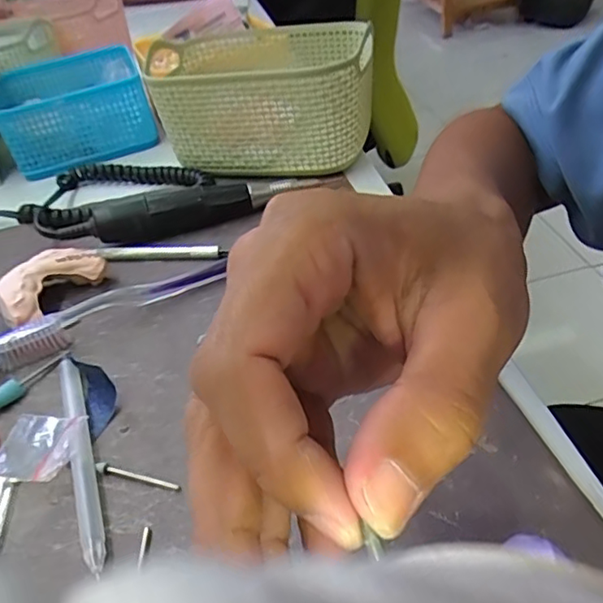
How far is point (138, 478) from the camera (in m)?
0.249
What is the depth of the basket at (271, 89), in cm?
46.9
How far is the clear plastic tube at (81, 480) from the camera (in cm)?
26.1
